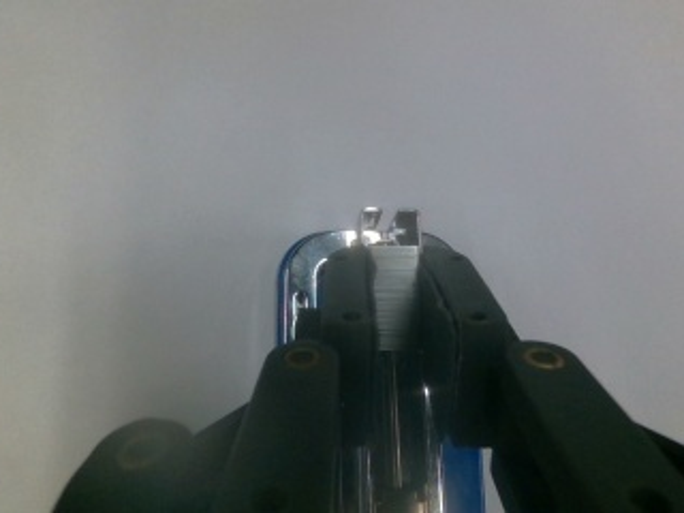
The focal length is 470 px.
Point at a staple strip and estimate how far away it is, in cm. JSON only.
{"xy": [394, 298], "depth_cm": 9.3}
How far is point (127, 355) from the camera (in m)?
0.137
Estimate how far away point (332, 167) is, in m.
0.163
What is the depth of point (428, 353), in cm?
8.7
